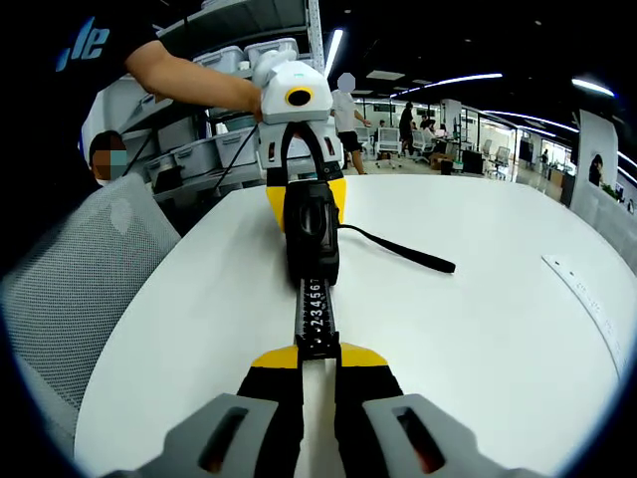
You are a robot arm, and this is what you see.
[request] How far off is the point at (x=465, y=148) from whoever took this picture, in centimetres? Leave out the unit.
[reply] 381
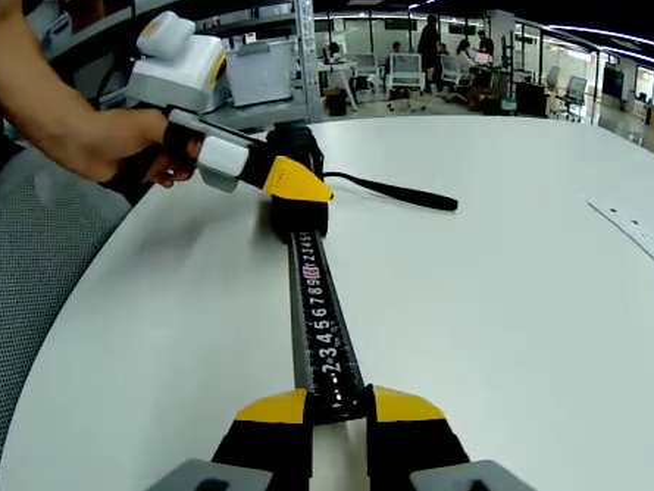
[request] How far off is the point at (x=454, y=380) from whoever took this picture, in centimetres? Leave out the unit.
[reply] 14
